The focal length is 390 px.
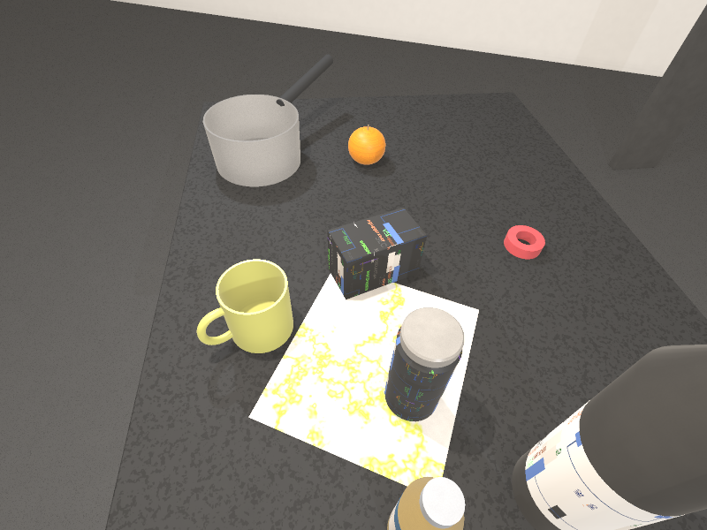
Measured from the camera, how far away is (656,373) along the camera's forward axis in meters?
0.243

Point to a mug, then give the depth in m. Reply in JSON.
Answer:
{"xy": [251, 296], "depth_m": 0.545}

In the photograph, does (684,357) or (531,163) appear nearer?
(684,357)

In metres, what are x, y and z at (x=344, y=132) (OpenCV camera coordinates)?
(-0.020, -0.291, 0.868)

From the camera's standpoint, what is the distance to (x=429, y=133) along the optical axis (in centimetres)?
87.7

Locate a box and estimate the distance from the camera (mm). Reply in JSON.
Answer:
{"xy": [375, 252], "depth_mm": 519}

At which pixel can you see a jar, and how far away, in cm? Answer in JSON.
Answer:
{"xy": [422, 362], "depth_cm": 35.4}

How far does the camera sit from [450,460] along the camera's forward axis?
0.433m

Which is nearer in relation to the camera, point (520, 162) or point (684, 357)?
point (684, 357)

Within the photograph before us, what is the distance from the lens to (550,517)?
14.20 inches

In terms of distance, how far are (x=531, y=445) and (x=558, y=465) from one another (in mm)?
125

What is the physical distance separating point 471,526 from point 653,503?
0.613ft

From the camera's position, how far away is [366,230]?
546mm

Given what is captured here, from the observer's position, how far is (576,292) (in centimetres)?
59.4

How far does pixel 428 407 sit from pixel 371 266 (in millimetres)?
197

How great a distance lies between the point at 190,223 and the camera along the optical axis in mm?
663

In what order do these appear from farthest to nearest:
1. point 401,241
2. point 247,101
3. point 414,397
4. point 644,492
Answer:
point 247,101, point 401,241, point 414,397, point 644,492

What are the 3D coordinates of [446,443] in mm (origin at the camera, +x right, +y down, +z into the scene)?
(105, 201, 443)

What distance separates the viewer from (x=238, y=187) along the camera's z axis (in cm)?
73.0

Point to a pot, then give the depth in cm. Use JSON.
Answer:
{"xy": [257, 125], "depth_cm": 81.6}

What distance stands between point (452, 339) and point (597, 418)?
12.3 centimetres
